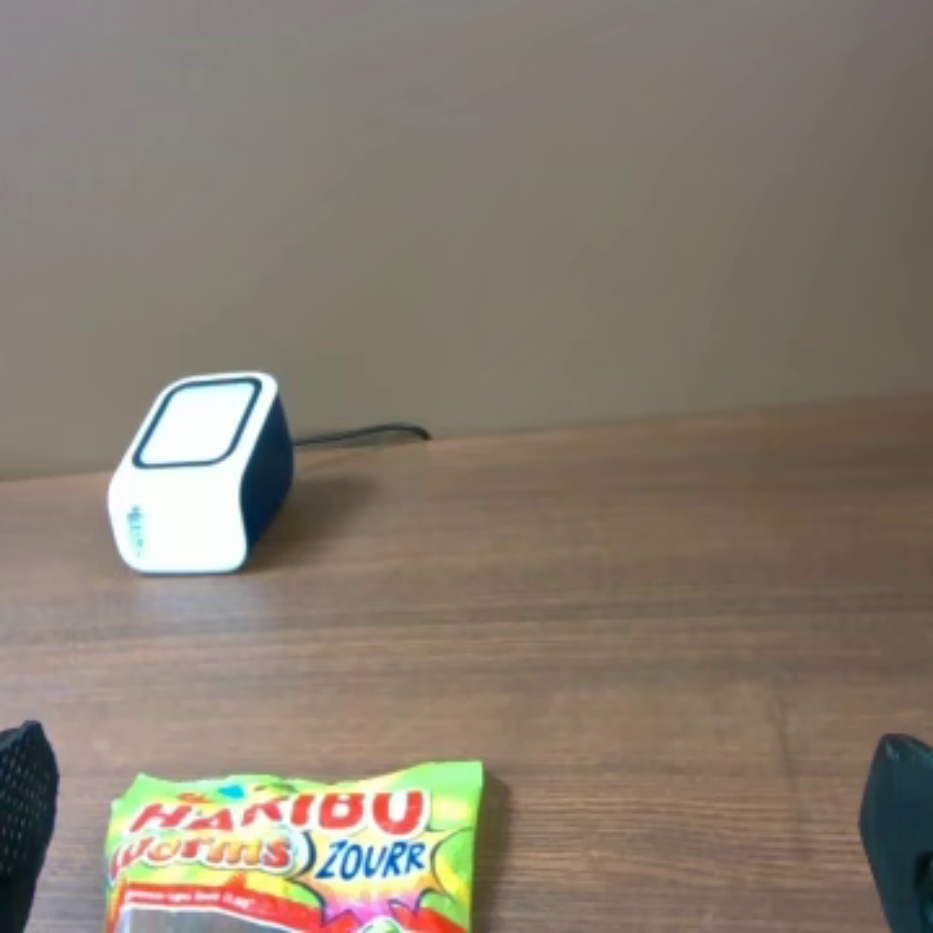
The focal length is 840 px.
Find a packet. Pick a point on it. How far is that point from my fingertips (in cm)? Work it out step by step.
Where the fingertips would meet: pixel (456, 772), depth: about 9.5 cm
Packet: pixel (250, 853), depth: about 27.6 cm
Forward = object depth - fingertip depth = 27.6 - 9.5 = 18.1 cm
Right of the fingertips: about -6.9 cm
Down from the fingertips: about 9.4 cm
Straight-line distance = sqrt(forward^2 + right^2 + down^2) = sqrt(18.1^2 + (-6.9)^2 + 9.4^2) = 21.5 cm
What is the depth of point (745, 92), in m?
0.513
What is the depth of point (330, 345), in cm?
62.4
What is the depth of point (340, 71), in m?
0.535
